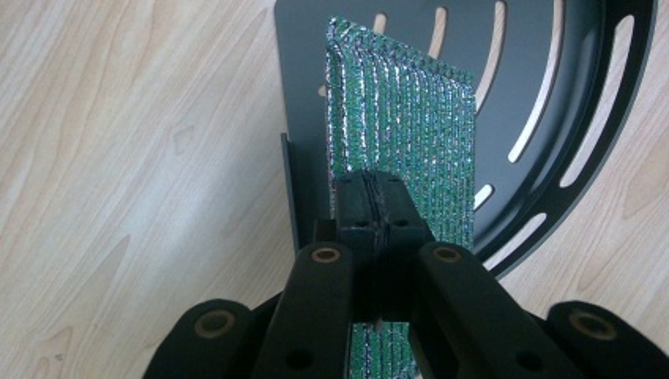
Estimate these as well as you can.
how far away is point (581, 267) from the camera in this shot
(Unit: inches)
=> 9 in
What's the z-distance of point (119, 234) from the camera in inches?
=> 9 in
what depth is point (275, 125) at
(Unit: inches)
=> 9 in
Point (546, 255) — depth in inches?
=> 9 in
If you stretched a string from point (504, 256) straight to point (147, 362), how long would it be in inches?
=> 10 in
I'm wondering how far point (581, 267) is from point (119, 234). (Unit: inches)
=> 12 in
